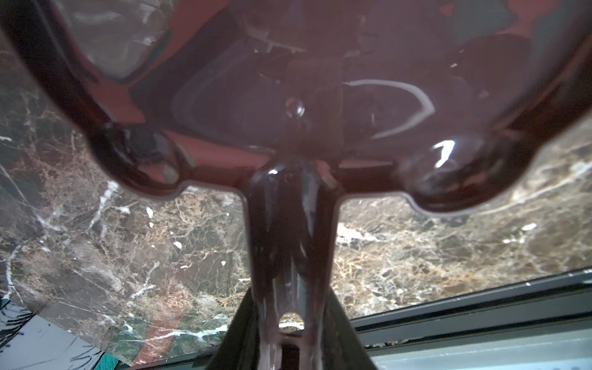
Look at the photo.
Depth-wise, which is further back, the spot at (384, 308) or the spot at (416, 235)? spot at (384, 308)
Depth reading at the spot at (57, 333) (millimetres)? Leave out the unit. 336
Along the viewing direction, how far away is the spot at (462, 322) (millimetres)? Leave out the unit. 152
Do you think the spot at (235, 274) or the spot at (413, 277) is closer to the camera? spot at (413, 277)
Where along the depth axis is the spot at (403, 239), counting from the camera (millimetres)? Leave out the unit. 123
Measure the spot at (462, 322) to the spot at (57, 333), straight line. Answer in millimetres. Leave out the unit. 554
